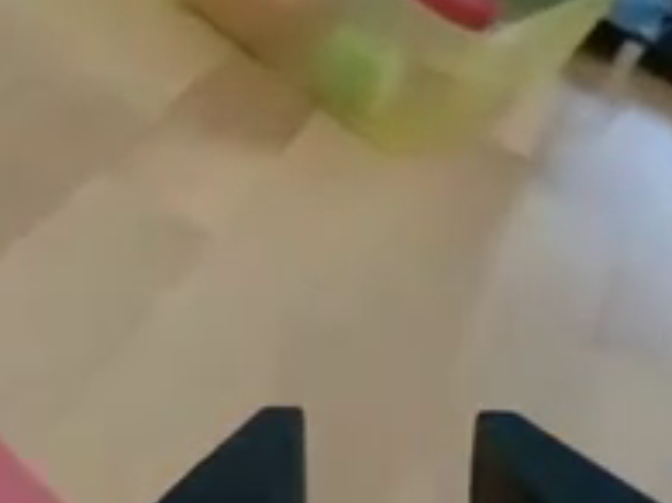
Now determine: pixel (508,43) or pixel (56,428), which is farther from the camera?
pixel (508,43)
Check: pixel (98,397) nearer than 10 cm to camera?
No.
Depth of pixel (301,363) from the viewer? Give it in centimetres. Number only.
36.5
